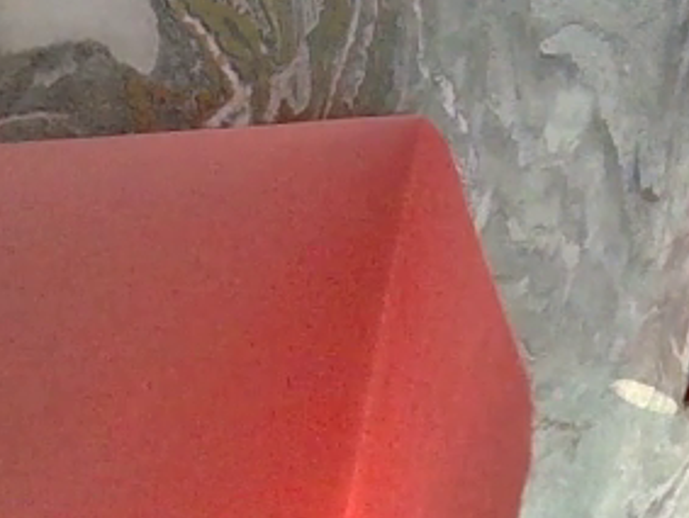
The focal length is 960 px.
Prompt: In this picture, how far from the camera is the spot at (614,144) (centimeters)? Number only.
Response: 23.6

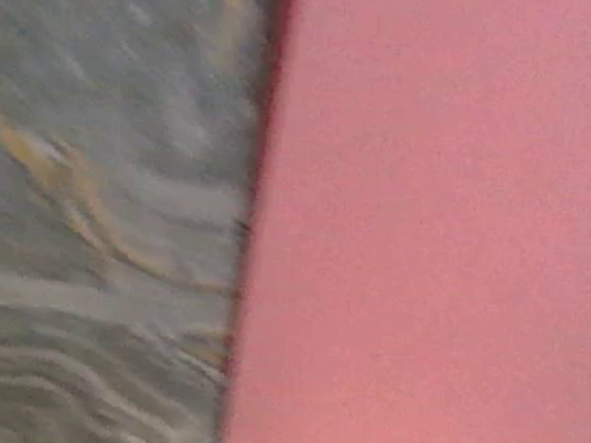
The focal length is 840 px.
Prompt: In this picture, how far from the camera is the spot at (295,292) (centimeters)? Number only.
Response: 8.4

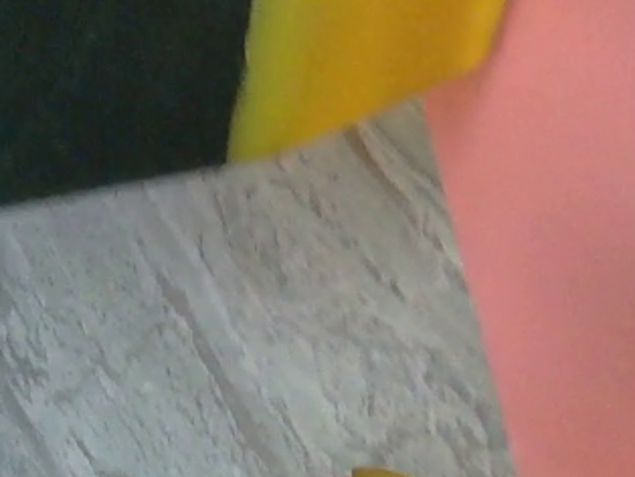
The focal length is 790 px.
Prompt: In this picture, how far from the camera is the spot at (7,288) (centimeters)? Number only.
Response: 20.3

